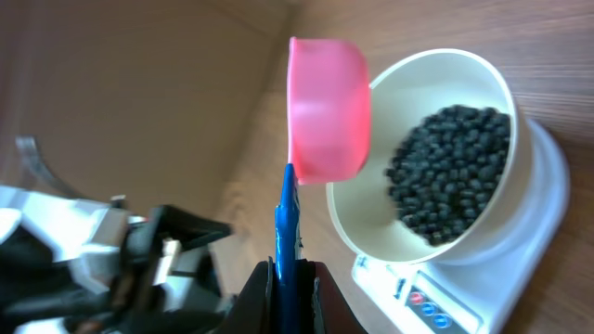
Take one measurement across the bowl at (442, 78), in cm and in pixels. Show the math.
Real size ≈ 15.1 cm
Opposite edges: (394, 261), (482, 59)
Size in pixels = √((482 - 394)² + (261 - 59)²) = 220 px
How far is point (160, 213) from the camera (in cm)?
31.5
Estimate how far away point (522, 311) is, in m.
0.219
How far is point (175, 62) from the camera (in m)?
0.840
